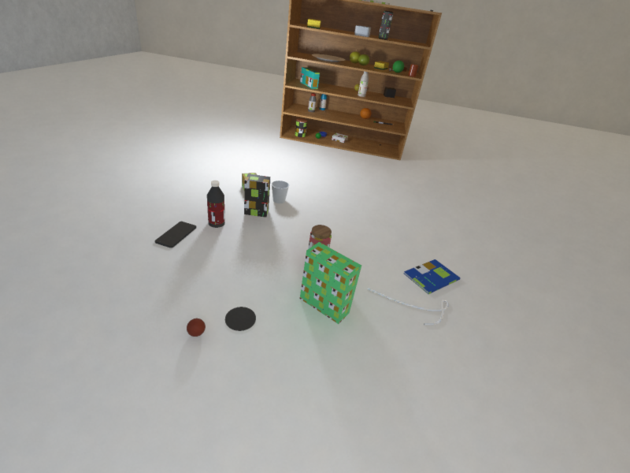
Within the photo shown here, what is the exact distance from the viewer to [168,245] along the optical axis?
1.217 meters

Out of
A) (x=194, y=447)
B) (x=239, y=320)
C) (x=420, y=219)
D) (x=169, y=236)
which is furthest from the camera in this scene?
(x=420, y=219)

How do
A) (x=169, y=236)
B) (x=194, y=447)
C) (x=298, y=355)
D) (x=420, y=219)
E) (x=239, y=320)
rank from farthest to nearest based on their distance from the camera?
(x=420, y=219), (x=169, y=236), (x=239, y=320), (x=298, y=355), (x=194, y=447)

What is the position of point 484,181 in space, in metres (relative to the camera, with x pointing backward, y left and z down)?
(-2.133, -1.053, -0.339)

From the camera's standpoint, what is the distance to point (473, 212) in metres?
1.762

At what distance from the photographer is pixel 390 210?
5.449 ft

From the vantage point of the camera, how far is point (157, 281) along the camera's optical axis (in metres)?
1.077

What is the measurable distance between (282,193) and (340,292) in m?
0.710

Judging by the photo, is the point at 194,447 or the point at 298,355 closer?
the point at 194,447

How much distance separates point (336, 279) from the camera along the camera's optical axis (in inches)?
37.69

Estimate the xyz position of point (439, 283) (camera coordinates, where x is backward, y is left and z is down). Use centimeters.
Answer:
(-123.5, -44.8, 16.8)

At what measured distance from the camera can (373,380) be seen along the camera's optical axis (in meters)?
0.887

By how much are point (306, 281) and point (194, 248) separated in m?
0.461

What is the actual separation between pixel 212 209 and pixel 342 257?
59.9 cm

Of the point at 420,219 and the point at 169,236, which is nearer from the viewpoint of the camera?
the point at 169,236

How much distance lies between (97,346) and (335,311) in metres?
0.629

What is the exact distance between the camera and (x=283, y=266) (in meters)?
1.217

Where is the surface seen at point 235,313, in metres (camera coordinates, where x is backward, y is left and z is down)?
(-1.007, 0.232, 0.225)

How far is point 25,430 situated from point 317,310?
0.715m

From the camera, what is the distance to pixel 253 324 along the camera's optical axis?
3.238 feet

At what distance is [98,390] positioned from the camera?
77.6cm

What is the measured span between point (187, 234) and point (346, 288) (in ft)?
2.220

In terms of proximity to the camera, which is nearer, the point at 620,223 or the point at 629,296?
the point at 629,296
